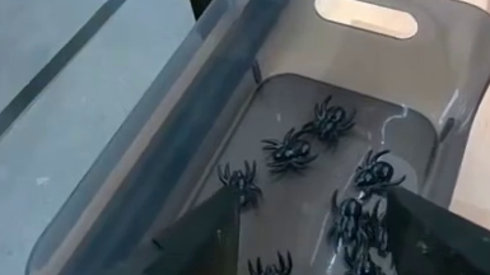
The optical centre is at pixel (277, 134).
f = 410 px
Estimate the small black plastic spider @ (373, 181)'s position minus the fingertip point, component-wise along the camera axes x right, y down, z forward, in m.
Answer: [0.045, 0.008, 0.126]
